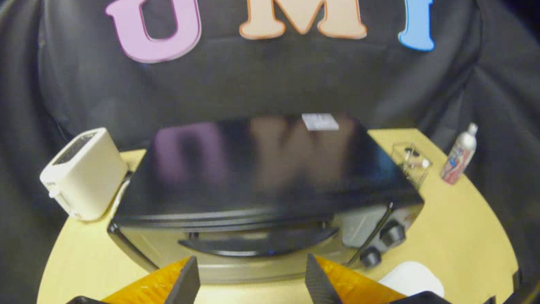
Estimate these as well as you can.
Question: How much more distant from the viewpoint is pixel (148, 83) than the white toaster at (85, 174) (mm)?
Answer: About 197 mm.

Question: How much more distant from the viewpoint is pixel (176, 26) than pixel (135, 279) (mm)?
Answer: About 187 mm.

Question: How much more distant from the viewpoint is pixel (124, 262) than the curved handle at (261, 241) (mm)?
Answer: About 113 mm.

Question: Is pixel (216, 191) at a shallower depth than pixel (162, 224)? Return a boolean.
Answer: False

Question: How far off is the toaster oven at (264, 194) from the white toaster at (85, 174) (mm)?
Answer: About 416 mm.

Question: What's the depth to pixel (139, 213) (mm)?
Answer: About 182 mm.

Question: camera to the toaster oven at (264, 194) distance pls
Measure in mm.
Answer: About 205 mm.

